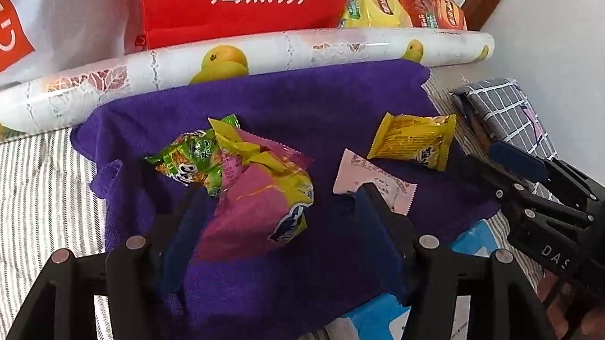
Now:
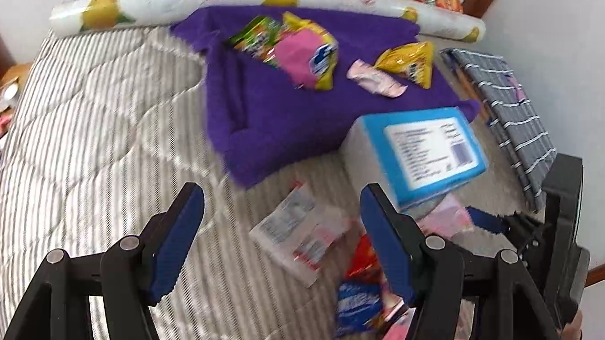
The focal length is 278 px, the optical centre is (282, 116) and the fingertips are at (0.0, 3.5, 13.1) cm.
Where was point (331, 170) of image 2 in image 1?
out of view
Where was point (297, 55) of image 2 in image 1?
[250, 236]
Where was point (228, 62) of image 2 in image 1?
[140, 218]
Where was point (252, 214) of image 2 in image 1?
out of view
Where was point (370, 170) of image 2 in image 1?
out of view
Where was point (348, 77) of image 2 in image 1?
[335, 193]
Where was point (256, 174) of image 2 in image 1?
out of view
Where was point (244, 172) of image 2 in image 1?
out of view
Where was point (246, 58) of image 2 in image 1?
[176, 186]
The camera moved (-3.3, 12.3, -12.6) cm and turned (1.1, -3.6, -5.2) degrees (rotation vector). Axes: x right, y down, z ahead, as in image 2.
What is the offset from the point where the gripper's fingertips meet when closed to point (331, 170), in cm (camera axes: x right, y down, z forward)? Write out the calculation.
Match in image 1: out of view, so can't triangulate
Depth ≈ 27.4 cm
Right of the camera = (x - centre x) × depth / focal length = (331 - 282) × 27.4 / 278 = 4.8 cm
Down from the camera = (y - centre y) × depth / focal length = (170 - 116) × 27.4 / 278 = 5.3 cm
From the fingertips = (right, down, depth) - fingertips = (4.8, 5.3, 27.4) - (0.0, 3.5, 13.1) = (4.8, 1.8, 14.3) cm
If I closed now, would that point be between the fingertips? no
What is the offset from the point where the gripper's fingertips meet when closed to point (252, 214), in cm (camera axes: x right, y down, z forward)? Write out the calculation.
Match in image 1: out of view, so can't triangulate
Depth ≈ 23.0 cm
Right of the camera ≈ -2.6 cm
Down from the camera ≈ 8.6 cm
From the fingertips = (right, down, depth) - fingertips = (-2.6, 8.6, 23.0) - (0.0, 3.5, 13.1) = (-2.6, 5.1, 9.9) cm
If I closed now, would that point be between the fingertips? no
